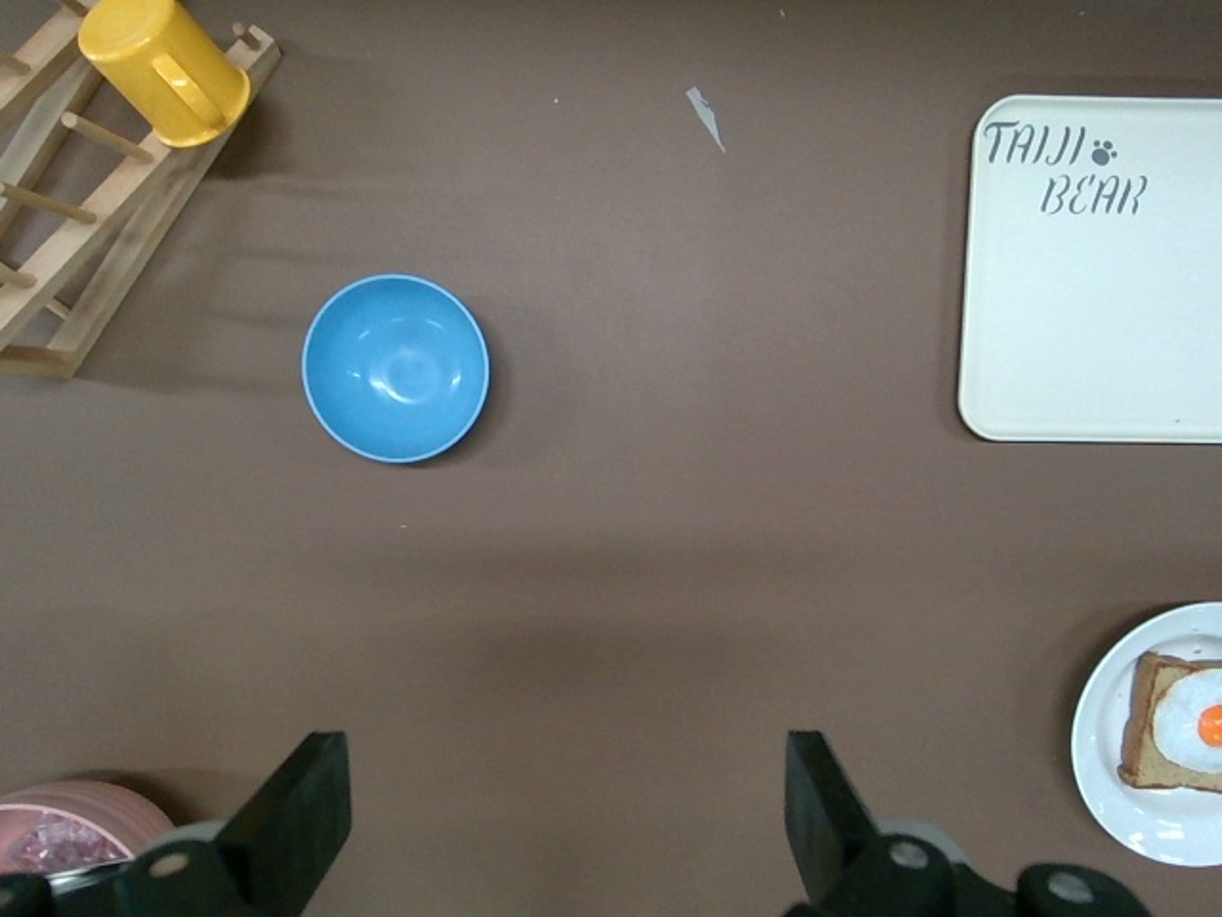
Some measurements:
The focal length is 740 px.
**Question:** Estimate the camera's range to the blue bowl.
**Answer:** Approximately 56.6 cm.

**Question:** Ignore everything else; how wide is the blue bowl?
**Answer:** I'd put it at 13.2 cm.

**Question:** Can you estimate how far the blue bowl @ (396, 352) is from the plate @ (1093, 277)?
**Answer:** I get 55.0 cm.

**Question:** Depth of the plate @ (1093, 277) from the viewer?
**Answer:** 58.1 cm.

